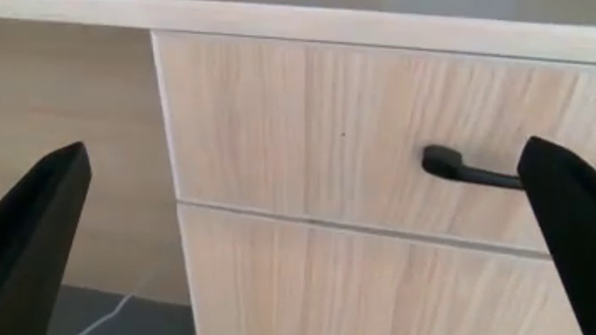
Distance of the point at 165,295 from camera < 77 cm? no
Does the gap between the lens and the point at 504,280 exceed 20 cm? yes
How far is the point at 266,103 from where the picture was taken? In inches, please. 12.9 in
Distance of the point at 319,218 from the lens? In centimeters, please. 38.4 cm
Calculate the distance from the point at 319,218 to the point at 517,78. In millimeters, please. 156 mm
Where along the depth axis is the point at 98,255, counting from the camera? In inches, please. 45.9 in
